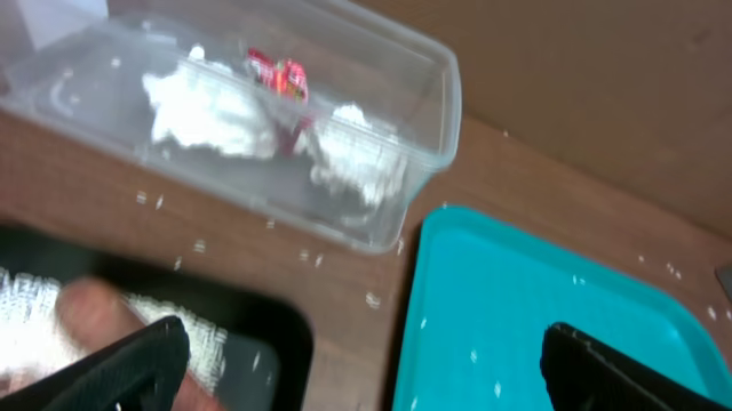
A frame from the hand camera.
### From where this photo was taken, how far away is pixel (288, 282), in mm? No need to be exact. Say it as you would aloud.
two hundred fifty-four millimetres

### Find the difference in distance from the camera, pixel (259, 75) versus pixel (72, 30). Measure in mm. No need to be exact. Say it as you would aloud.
one hundred thirty-seven millimetres

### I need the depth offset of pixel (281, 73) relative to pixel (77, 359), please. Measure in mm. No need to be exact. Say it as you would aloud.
one hundred eighty millimetres

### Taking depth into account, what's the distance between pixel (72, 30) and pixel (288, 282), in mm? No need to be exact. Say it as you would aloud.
one hundred ninety-two millimetres

